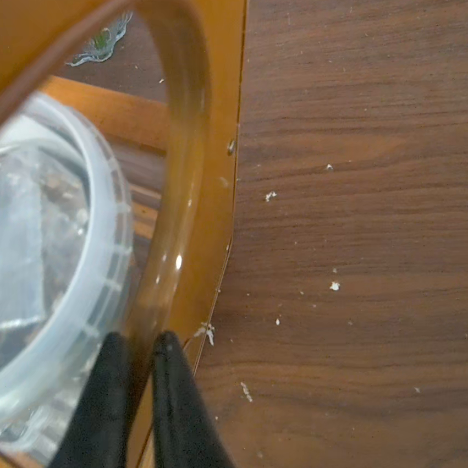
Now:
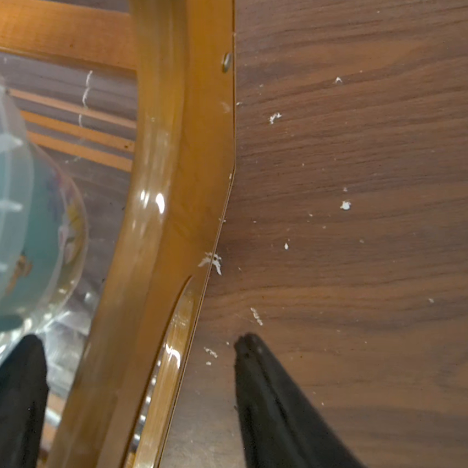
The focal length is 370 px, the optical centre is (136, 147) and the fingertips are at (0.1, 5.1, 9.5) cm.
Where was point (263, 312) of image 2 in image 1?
[253, 387]
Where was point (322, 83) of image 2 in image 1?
[314, 169]
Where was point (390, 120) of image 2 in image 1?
[376, 208]
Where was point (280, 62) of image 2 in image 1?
[277, 145]
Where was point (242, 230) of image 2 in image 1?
[236, 301]
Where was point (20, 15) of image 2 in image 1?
[71, 95]
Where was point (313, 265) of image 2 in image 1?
[303, 343]
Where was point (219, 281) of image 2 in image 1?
[211, 352]
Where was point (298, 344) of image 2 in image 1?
[287, 425]
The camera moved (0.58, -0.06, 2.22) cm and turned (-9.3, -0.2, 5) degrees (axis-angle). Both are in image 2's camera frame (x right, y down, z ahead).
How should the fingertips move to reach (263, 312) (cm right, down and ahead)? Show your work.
In image 1: (253, 387)
Lens distortion: small, but non-square pixels can throw off triangulation
Estimated depth ≈ 23.2 cm
Right of the camera ≈ 7.9 cm
Down from the camera ≈ 9.6 cm
From the fingertips = (right, down, depth) − fingertips = (7.9, 9.6, 23.2) − (0.1, 5.1, 9.5) = (7.8, 4.5, 13.7) cm
If I closed now, would that point be between the fingertips? no
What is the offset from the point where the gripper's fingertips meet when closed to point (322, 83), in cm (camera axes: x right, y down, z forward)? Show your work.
In image 1: (314, 169)
Lens distortion: small, but non-square pixels can throw off triangulation
Estimated depth ≈ 26.7 cm
Right of the camera ≈ 13.4 cm
Down from the camera ≈ -4.3 cm
From the fingertips = (right, down, depth) − fingertips = (13.4, -4.3, 26.7) − (0.1, 5.1, 9.5) = (13.3, -9.4, 17.2) cm
If I closed now, would that point be between the fingertips? no
